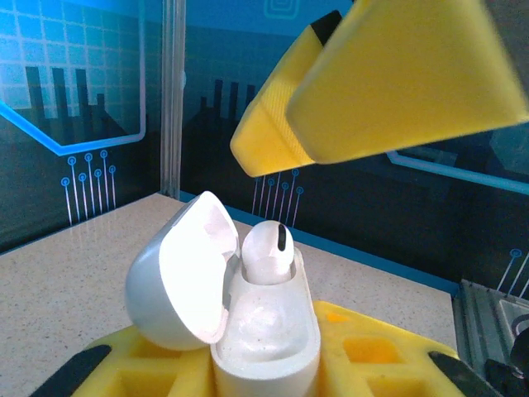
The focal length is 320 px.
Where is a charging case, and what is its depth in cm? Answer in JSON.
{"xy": [192, 299], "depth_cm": 5.7}
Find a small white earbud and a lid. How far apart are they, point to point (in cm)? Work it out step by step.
Small white earbud: at (267, 251), depth ≈ 8.5 cm
Lid: at (197, 247), depth ≈ 6.9 cm
Gap in the image plane ≈ 1.6 cm
Depth gap = 8.5 − 6.9 = 1.6 cm
Straight-line distance = √(gap in the image plane² + depth gap²) = √(1.6² + 1.6²) = 2.3 cm
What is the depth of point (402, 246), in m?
0.668
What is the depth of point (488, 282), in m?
0.613
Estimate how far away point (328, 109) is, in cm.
6.2
